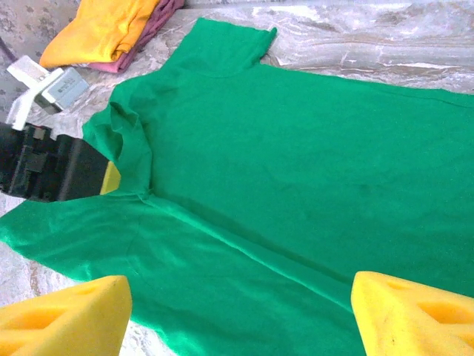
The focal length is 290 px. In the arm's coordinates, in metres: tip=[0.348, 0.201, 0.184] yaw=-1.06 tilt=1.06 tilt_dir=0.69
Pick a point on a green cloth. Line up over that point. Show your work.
Green cloth: pixel (274, 182)
Going straight down, the gripper lands at: (307, 335)
Offset right in the image: about -0.013 m
Offset up in the image: about 0.139 m
Image right, in the arm's axes = (cos(yaw), sin(yaw)) = (cos(-1.06), sin(-1.06)) = (0.489, -0.872)
Image up, in the arm's axes = (-sin(yaw), cos(yaw)) = (0.872, 0.489)
Move = offset right * image right + offset up * image up = -0.013 * (0.489, -0.872) + 0.139 * (0.872, 0.489) = (0.115, 0.079) m
Goal = tip + move = (0.348, 0.201) + (0.115, 0.079) = (0.463, 0.280) m
Length of the move = sqrt(0.115^2 + 0.079^2) = 0.140 m
Already lined up (within 0.02 m)? 0.140 >= 0.02, so no
